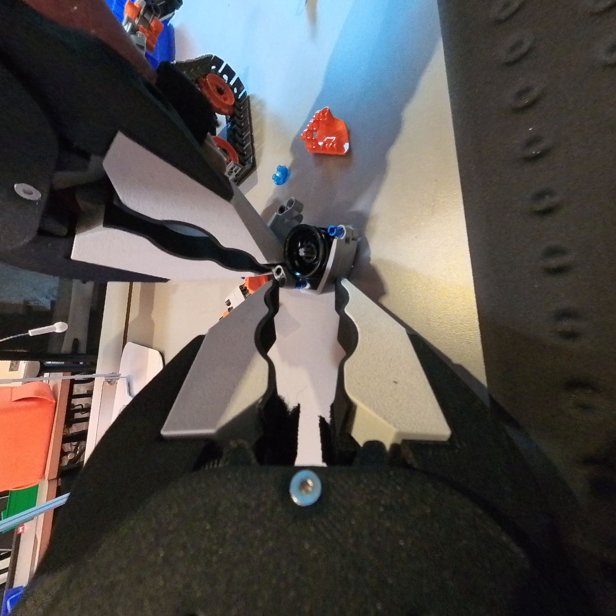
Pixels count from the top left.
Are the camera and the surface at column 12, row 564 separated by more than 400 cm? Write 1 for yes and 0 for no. 0
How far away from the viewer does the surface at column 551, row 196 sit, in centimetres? around 9.0 cm
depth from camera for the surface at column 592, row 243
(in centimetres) around 8.2 cm
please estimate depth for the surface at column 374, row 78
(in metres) around 0.170 m
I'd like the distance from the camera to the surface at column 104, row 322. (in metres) around 0.544 m
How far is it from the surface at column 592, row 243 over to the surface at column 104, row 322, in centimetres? around 69.6 cm
